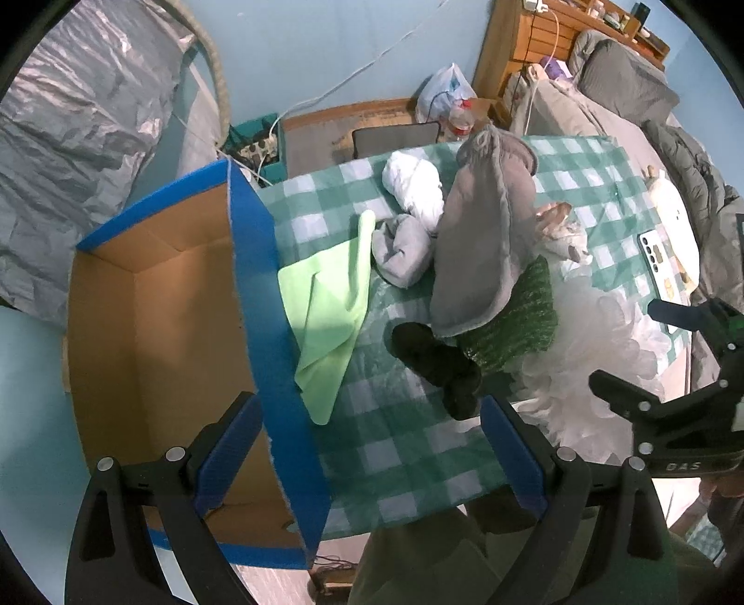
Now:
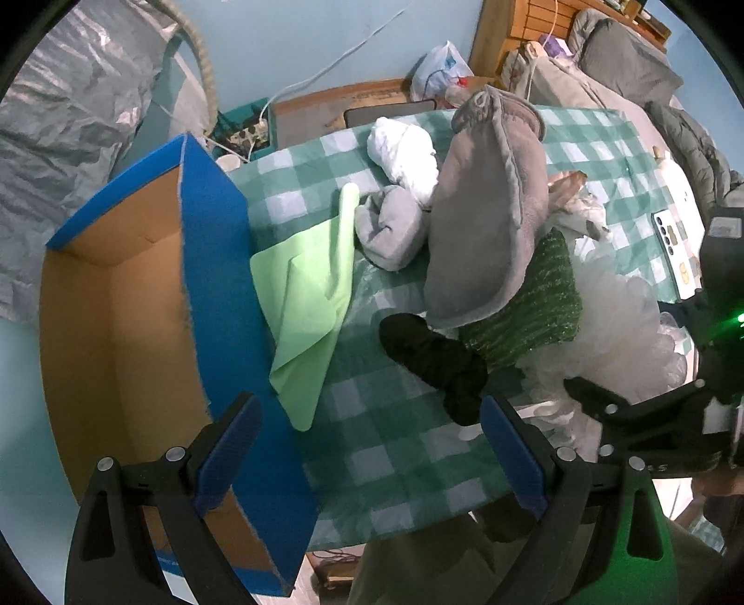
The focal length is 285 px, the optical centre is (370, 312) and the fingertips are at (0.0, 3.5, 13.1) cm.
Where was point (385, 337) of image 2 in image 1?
[396, 343]
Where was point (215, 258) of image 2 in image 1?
[252, 269]
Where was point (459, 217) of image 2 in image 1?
[461, 243]
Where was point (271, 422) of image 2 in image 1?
[293, 417]
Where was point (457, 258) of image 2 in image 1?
[458, 278]
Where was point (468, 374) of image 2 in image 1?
[465, 376]
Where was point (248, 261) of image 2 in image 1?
[276, 274]
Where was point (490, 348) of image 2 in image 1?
[483, 355]
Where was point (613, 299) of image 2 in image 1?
[584, 315]
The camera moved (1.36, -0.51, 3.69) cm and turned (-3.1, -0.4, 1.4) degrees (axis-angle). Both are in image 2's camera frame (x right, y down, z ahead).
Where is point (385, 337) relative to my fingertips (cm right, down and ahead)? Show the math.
Match in image 1: (396, 343)
Lens distortion: small
Without the rotation = (396, 343) rotated by (3.1, 0.4, -1.4) degrees = (398, 327)
Shift in x = 398 - 385 = 13 px
Pixels from centre = 398 - 370 = 28 px
Depth = (focal length · move right - pixels from centre · move ahead) / shift = (285 · 1.36 - 28 · 3.69) / 13 = (387.6 - 103.32) / 13 = 284.28 / 13 = 21.9 cm
Right of the camera = (x - centre x) · depth / focal length = (385 - 370) · 21.9 / 285 = 1.2 cm
Down from the camera = (y - centre y) · depth / focal length = (337 - 312) · 21.9 / 285 = 1.9 cm
From the fingertips = (right, down, depth) - fingertips = (1.2, 1.9, 21.9) - (0.0, 3.5, 13.1) = (1.2, -1.6, 8.8) cm
Between the fingers? no
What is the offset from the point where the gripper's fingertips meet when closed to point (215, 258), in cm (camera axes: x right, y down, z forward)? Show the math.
Match in image 1: (252, 269)
Lens distortion: too large to triangulate
Depth ≈ 15.8 cm
Right of the camera ≈ -9.7 cm
Down from the camera ≈ -3.4 cm
From the fingertips = (right, down, depth) - fingertips = (-9.7, -3.4, 15.8) - (0.0, 3.5, 13.1) = (-9.7, -6.9, 2.7) cm
Between the fingers? no
